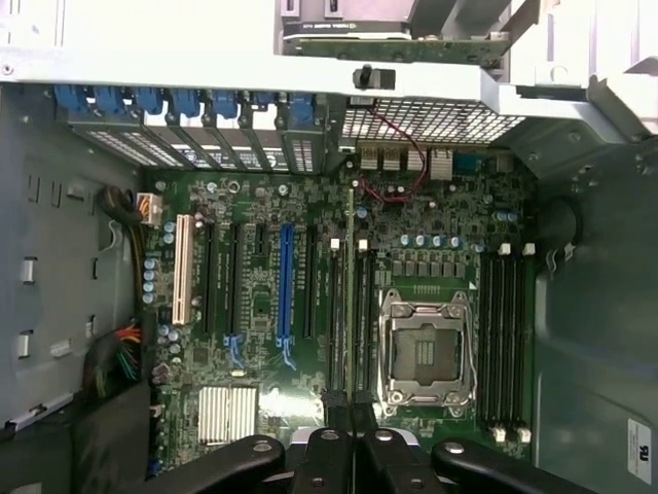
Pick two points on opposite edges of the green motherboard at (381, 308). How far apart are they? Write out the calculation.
Physical size ≈ 30.6 cm
Edges: (159, 316), (532, 304)
Size in pixels = √((532 − 159)² + (316 − 304)²) = 373 px
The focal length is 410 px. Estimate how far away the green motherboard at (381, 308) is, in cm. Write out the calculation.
Distance = focal length × physical size / size in pixels = 410 × 30.6 / 373 = 33.6 cm
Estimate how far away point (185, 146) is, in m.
0.267
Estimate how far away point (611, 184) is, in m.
0.251
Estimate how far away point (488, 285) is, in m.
0.334
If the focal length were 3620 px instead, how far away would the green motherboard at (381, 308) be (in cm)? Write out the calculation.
Distance = focal length × physical size / size in pixels = 3620 × 30.6 / 373 = 297.0 cm
